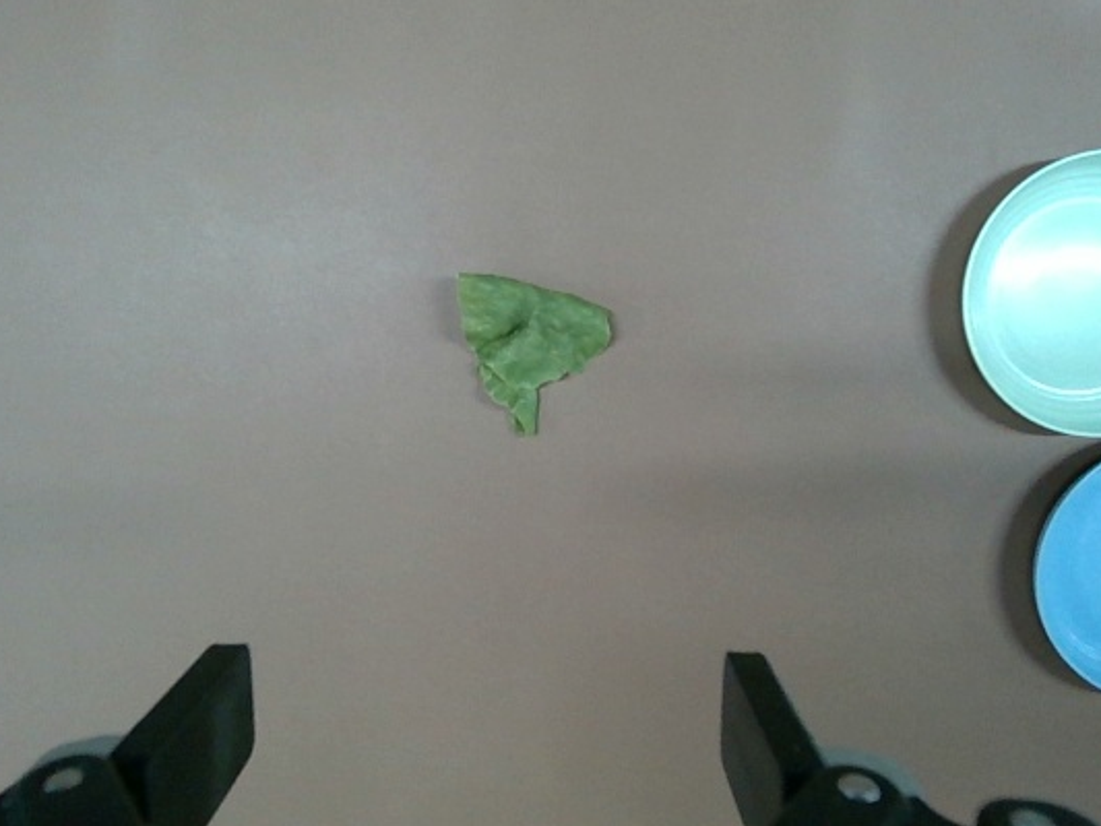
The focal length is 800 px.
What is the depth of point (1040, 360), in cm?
56.5
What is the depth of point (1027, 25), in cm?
55.6
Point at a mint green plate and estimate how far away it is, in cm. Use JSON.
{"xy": [1081, 261], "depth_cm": 55.9}
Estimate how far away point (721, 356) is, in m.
0.579
